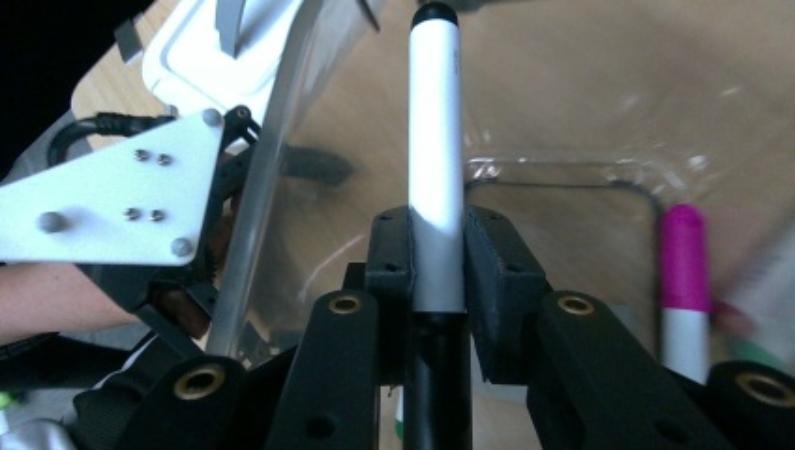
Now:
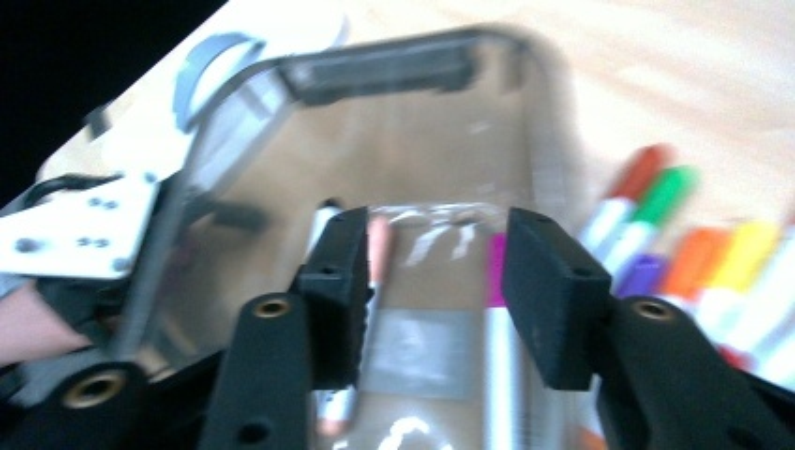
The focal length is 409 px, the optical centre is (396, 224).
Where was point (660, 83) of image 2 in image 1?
out of view
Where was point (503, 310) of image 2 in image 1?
[696, 314]
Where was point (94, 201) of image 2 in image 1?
[141, 154]
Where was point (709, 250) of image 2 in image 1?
out of view
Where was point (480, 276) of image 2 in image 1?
[646, 259]
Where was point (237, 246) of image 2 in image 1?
[310, 200]
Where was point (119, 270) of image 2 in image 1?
[184, 255]
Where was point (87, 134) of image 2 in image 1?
[119, 55]
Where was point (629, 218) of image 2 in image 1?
out of view
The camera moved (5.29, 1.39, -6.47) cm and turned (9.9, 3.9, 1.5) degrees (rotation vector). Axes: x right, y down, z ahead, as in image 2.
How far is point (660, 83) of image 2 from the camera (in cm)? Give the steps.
Same point in image 1: out of view, so can't triangulate
Estimated depth ≈ 28.1 cm
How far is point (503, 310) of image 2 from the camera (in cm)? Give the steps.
Same point in image 1: (696, 314)
Lens distortion: small
Without the rotation = (696, 314) rotated by (-9.9, -3.9, -1.5) degrees = (672, 378)
Shift in x = 672 − 503 = 169 px
Pixels from centre = 672 − 396 = 276 px
Depth = (focal length × move right − pixels from centre × move ahead) / shift = (409 × 5.29 − 276 × (-6.47)) / 169 = (2163.61 − (-1785.72)) / 169 = 3949.33 / 169 = 23.4 cm
